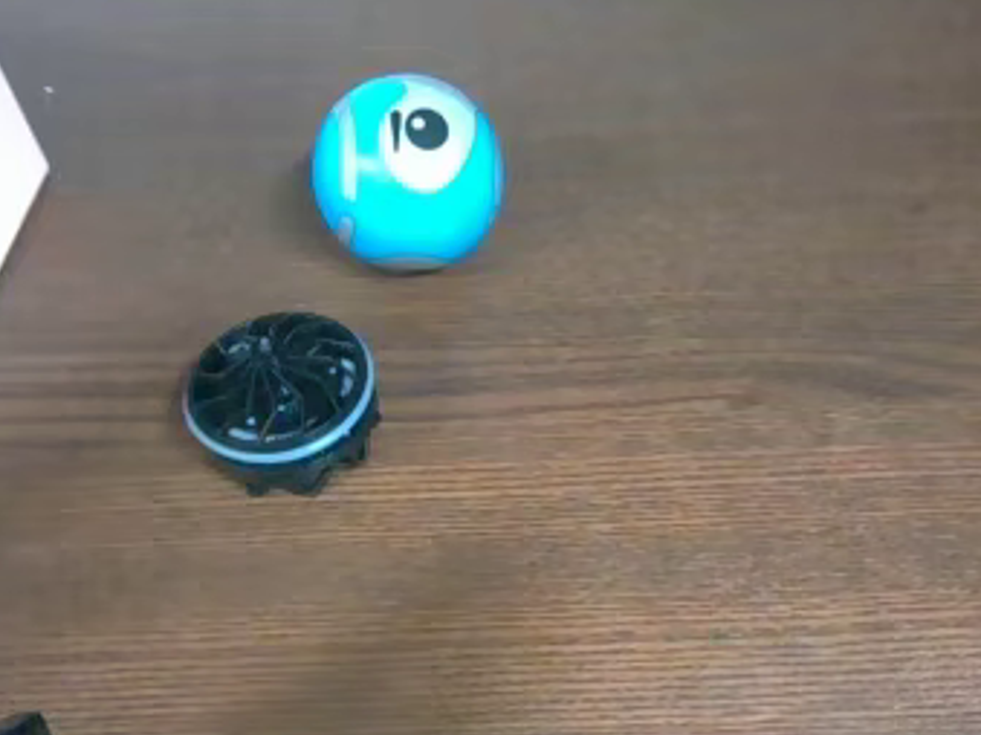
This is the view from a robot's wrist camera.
is the smooth blue ball thinner than 2.4 centimetres across
Write 1 for yes and 0 for no.
Answer:
0
What is the depth value of the smooth blue ball? Tell me briefly.
Answer:
It's roughly 27.2 centimetres from the lens.
